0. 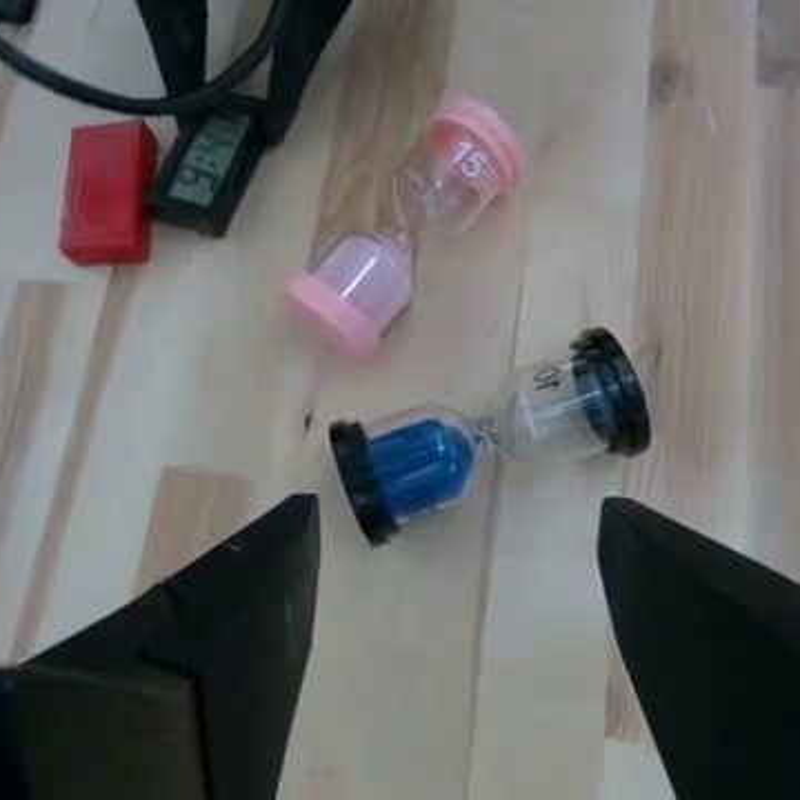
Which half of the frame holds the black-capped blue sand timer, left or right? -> right
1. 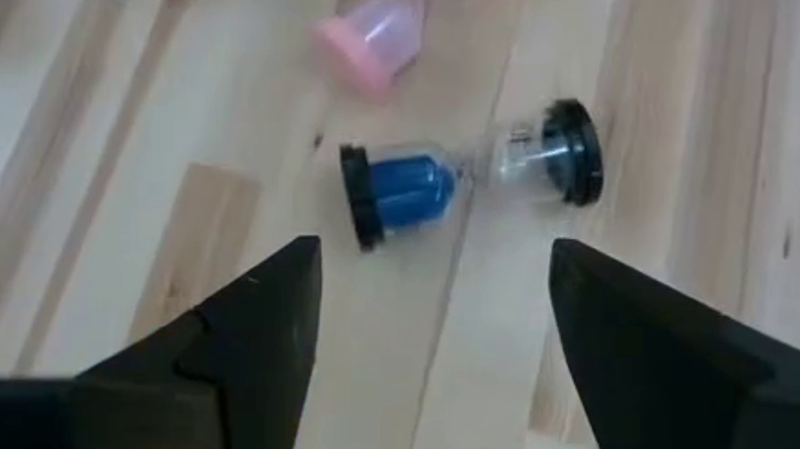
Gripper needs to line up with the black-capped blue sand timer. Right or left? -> right
